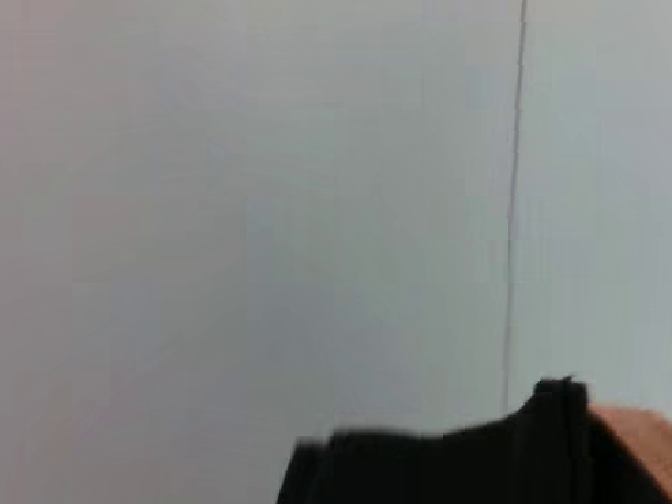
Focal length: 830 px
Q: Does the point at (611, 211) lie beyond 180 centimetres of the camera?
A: no
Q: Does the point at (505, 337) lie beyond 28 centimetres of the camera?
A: yes
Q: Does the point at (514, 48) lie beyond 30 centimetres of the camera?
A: yes
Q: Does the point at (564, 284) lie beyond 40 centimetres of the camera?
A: yes
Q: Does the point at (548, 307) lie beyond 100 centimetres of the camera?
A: no
